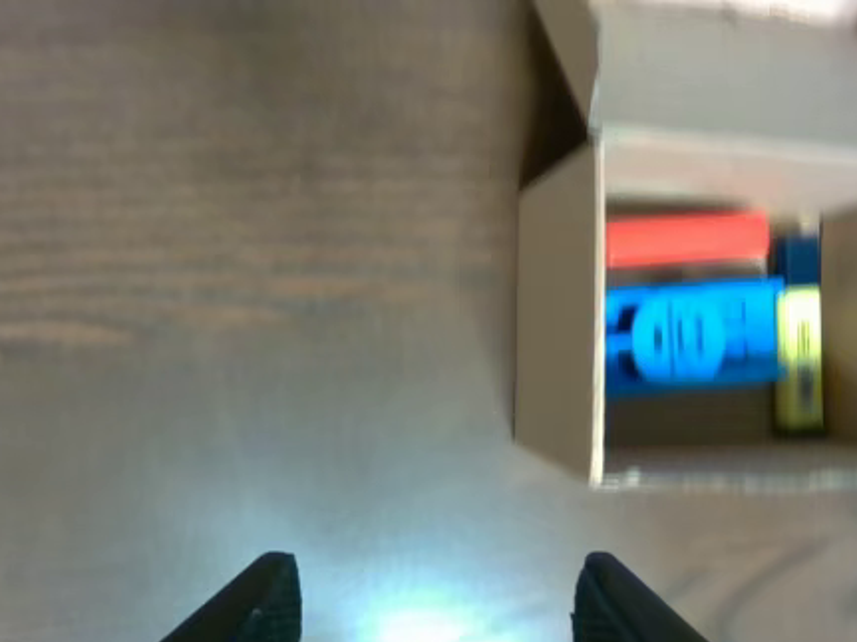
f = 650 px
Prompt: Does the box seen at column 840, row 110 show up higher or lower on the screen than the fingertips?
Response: higher

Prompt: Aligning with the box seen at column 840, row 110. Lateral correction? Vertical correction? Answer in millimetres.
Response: 186 mm to the right, then 46 mm up

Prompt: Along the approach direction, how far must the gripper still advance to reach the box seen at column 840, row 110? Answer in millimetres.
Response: about 240 mm

